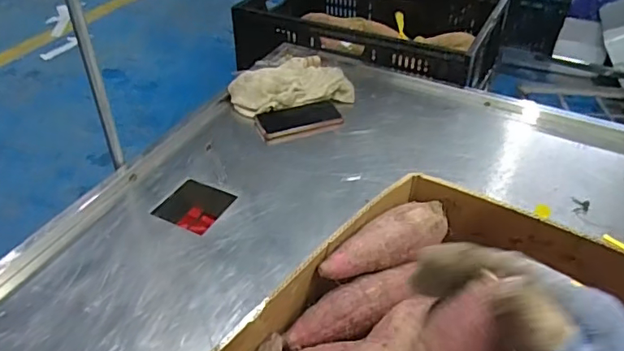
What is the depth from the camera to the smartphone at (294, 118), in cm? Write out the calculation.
Opposite edges: (258, 128), (340, 112)
Physical size parallel to the image plane: about 16.1 cm
Size in pixels = sqrt((340 - 258)^2 + (128 - 112)^2) = 84 px
Focal length: about 520 px
Distance = focal length * physical size / size in pixels = 520 * 16.1 / 84 = 99.7 cm
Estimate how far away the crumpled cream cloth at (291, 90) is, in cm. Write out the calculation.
Opposite edges: (230, 100), (351, 82)
Physical size parallel to the image plane: about 25.5 cm
Size in pixels = sqrt((351 - 230)^2 + (100 - 82)^2) = 122 px
Distance = focal length * physical size / size in pixels = 520 * 25.5 / 122 = 108.7 cm
